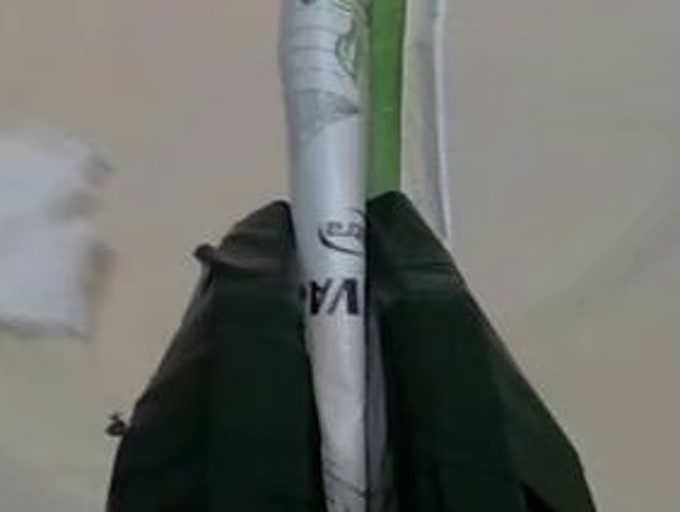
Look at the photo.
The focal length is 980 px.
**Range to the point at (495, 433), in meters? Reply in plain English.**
From where the picture was taken, the point at (495, 433) is about 0.071 m away.

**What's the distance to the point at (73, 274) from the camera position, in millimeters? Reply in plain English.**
Looking through the camera, the point at (73, 274) is about 255 mm away.

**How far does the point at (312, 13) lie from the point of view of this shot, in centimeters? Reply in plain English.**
Measured from the camera, the point at (312, 13) is 9.5 cm away.

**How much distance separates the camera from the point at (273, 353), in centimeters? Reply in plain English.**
Looking through the camera, the point at (273, 353) is about 7.4 cm away.

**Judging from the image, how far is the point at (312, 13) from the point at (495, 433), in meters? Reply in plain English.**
Measured point to point, the point at (312, 13) and the point at (495, 433) are 0.045 m apart.

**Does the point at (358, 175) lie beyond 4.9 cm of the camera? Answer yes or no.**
Yes

